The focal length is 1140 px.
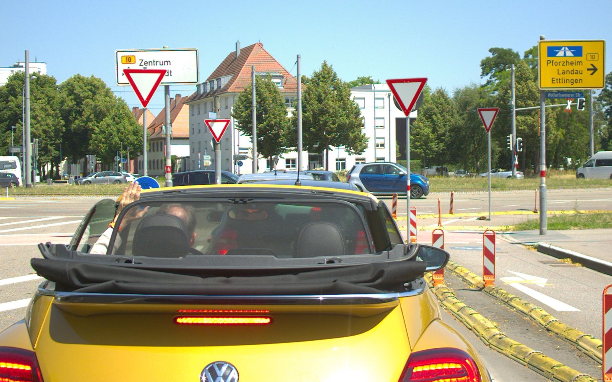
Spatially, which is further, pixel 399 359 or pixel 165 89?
pixel 165 89

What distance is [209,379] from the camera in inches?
132

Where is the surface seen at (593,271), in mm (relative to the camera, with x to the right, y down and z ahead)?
(4470, 1241, 17702)

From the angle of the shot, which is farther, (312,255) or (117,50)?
(117,50)

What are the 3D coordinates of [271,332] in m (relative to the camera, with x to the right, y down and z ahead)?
(-0.10, 0.43, 3.47)

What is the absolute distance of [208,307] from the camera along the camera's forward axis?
3.62 meters

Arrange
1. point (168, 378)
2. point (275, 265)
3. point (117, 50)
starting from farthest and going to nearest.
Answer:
point (117, 50), point (275, 265), point (168, 378)

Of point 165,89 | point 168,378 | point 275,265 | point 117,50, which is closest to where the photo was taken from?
point 168,378

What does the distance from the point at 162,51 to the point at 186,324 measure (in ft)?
74.0

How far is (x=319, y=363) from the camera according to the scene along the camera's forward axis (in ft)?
11.3

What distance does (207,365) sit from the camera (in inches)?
134

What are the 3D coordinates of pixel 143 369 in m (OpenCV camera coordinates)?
(-0.48, 0.53, 3.38)

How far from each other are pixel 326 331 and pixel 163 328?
0.50 m

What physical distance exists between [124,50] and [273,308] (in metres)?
22.0

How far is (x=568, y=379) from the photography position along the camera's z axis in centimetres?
809

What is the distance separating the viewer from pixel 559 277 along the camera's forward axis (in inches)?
649

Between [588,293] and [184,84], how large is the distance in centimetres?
1326

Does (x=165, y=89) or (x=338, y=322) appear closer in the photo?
(x=338, y=322)

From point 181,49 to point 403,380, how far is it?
22542 mm

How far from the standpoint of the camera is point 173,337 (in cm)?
345

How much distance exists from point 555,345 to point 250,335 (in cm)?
701

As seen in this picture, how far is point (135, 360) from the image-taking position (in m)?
3.44

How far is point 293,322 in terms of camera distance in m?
3.33
